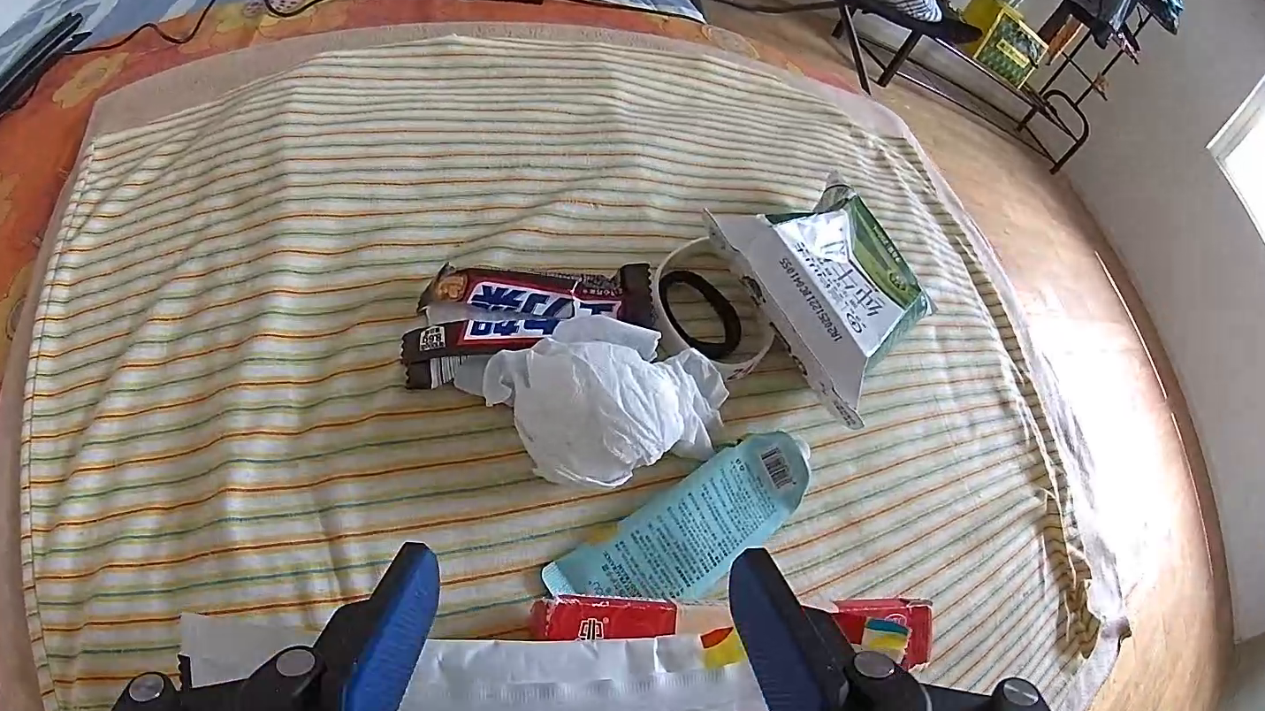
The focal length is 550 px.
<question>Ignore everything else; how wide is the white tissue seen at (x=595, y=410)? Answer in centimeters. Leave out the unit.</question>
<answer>5.0</answer>
